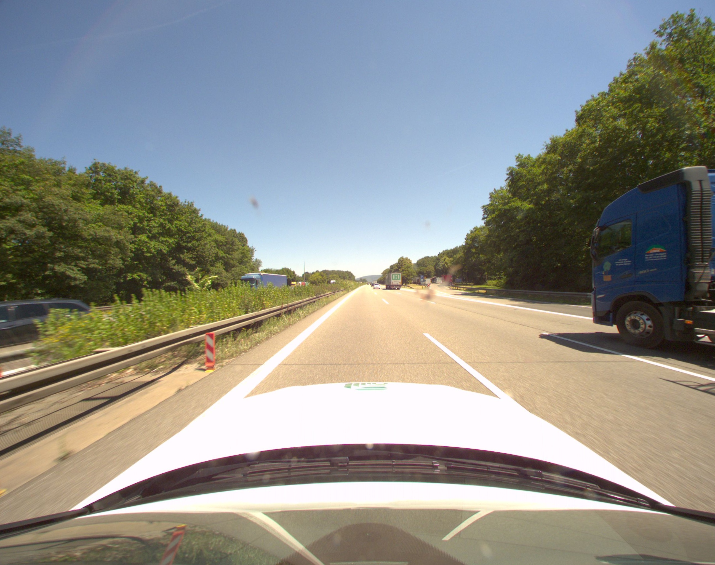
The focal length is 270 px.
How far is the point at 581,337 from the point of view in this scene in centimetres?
719

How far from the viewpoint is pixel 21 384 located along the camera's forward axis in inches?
95.8

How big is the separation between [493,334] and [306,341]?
5304 millimetres

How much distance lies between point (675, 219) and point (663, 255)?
0.75 metres

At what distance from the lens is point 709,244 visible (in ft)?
15.8

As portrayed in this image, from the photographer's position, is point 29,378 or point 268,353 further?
point 268,353

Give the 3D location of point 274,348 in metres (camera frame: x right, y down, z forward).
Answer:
(-2.07, 1.58, 6.31)

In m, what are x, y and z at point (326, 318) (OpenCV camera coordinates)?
(-1.56, 1.62, 11.61)

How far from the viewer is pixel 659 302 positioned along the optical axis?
5.85m

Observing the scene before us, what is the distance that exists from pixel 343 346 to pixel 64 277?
38170mm

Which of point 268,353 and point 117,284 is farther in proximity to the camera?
point 117,284

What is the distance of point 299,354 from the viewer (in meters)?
5.79

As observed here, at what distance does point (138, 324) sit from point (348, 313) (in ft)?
29.0

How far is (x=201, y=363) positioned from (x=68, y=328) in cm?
294

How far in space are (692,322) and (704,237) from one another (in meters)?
1.61

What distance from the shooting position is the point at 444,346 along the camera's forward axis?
635 cm

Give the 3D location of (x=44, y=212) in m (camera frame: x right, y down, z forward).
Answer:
(-31.81, -6.79, 26.76)

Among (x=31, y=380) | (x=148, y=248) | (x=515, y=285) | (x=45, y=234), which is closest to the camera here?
(x=31, y=380)

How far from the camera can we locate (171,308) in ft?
19.4

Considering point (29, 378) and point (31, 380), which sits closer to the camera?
point (29, 378)

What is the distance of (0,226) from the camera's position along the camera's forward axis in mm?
22764

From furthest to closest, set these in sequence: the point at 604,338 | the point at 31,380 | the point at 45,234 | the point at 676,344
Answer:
the point at 45,234, the point at 604,338, the point at 676,344, the point at 31,380

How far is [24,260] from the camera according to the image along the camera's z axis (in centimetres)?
2454
